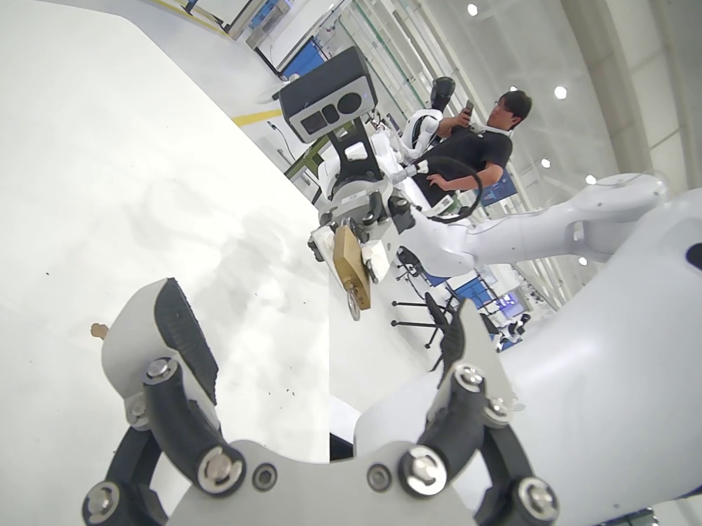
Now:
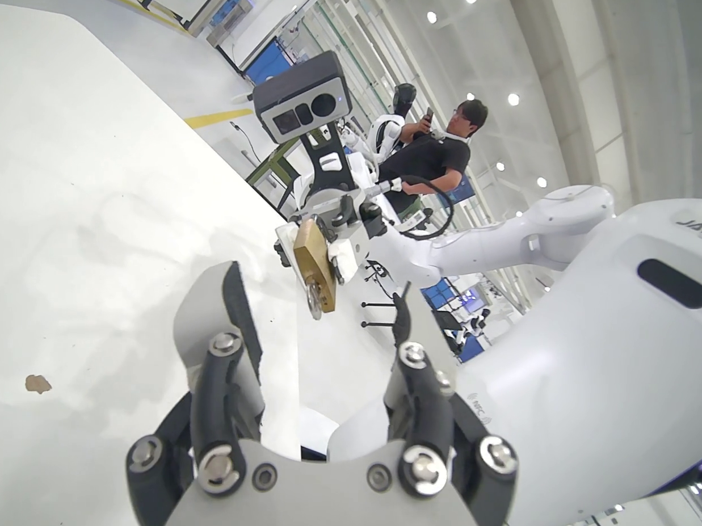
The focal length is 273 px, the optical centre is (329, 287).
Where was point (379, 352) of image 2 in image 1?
[408, 352]
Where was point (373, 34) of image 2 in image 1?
[410, 30]
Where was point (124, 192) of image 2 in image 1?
[172, 179]
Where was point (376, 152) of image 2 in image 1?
[411, 148]
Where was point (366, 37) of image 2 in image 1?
[403, 32]
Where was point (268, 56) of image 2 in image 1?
[305, 56]
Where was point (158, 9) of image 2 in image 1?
[200, 13]
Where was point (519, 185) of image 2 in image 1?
[566, 183]
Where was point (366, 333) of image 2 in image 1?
[396, 332]
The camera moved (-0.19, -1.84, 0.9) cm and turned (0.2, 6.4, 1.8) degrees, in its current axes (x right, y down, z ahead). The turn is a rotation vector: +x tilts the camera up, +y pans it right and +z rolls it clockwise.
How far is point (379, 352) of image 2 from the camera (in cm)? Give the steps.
Same point in image 1: (408, 352)
Lens distortion: small
Corrected for the turn = (408, 352) rotated by (-0.2, -6.4, -1.8) degrees = (378, 349)
Shift in y = 349 - 352 = -3 px, too small to triangulate
Depth ≈ 278.1 cm
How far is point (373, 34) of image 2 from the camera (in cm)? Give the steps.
Same point in image 1: (410, 30)
Lens distortion: too large to triangulate
Depth ≈ 431.0 cm
